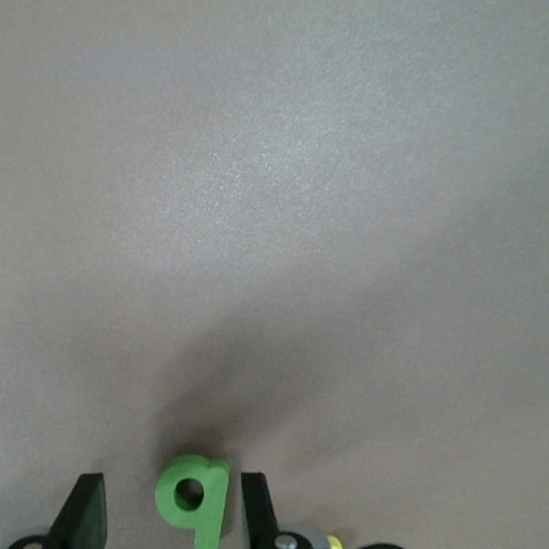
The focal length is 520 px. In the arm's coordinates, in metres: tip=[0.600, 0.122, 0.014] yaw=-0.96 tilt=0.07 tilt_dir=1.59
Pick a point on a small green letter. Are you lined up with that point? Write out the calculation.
Small green letter: pixel (193, 481)
Going straight down, the gripper lands at: (176, 481)
Offset right in the picture ≈ 0.005 m
Offset up in the picture ≈ -0.003 m
Picture right, in the arm's axes = (cos(yaw), sin(yaw)) = (cos(-0.96), sin(-0.96)) = (0.574, -0.819)
Picture up, in the arm's axes = (-sin(yaw), cos(yaw)) = (0.819, 0.574)
Move = offset right * picture right + offset up * picture up = 0.005 * (0.574, -0.819) + (-0.003) * (0.819, 0.574) = (0.000, -0.006) m
Target = tip + move = (0.600, 0.122) + (0.000, -0.006) = (0.600, 0.116) m
Distance to move = sqrt(0.000^2 + (-0.006)^2) = 0.006 m
Lined up (within 0.02 m)? 0.006 < 0.02, so yes
